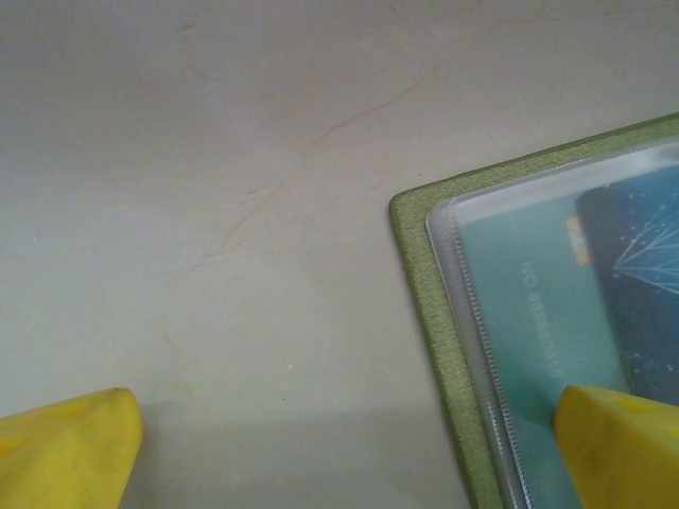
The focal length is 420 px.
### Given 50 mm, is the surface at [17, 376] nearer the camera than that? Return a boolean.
false

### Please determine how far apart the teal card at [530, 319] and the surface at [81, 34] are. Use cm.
around 13.4 cm

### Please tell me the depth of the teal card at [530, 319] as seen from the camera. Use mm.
around 99 mm

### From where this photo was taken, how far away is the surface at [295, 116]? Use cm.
around 10.5 cm

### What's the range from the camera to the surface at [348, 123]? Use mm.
around 105 mm

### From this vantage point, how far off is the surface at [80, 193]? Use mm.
around 106 mm

